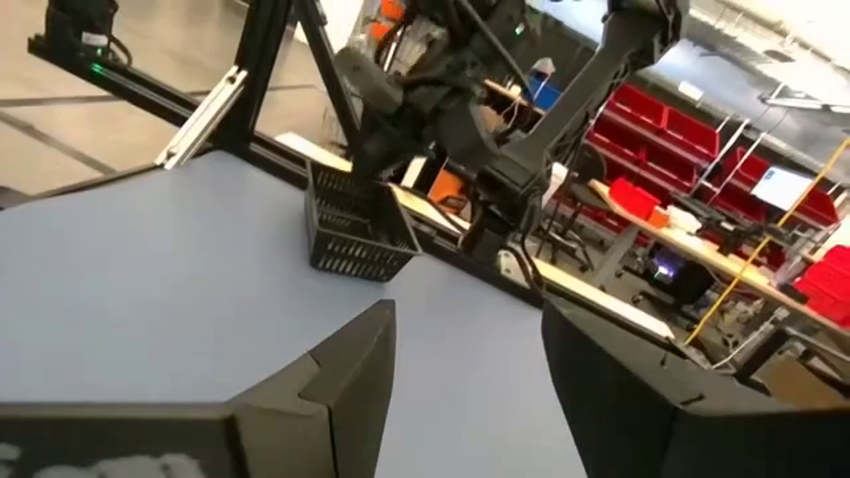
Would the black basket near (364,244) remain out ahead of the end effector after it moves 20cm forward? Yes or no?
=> Yes
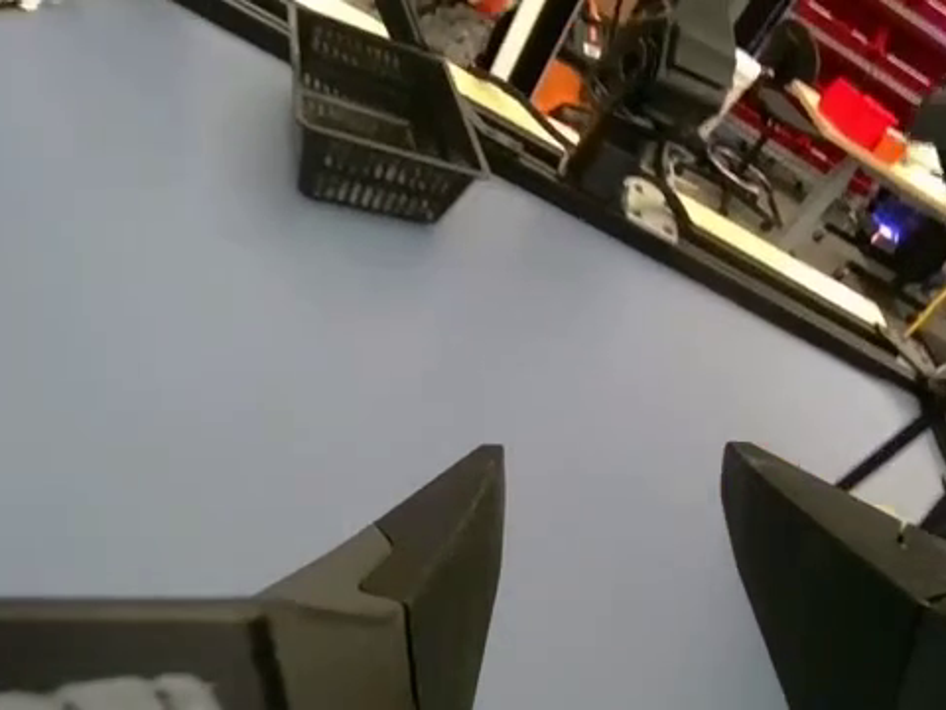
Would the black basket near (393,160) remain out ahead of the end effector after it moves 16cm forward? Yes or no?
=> Yes
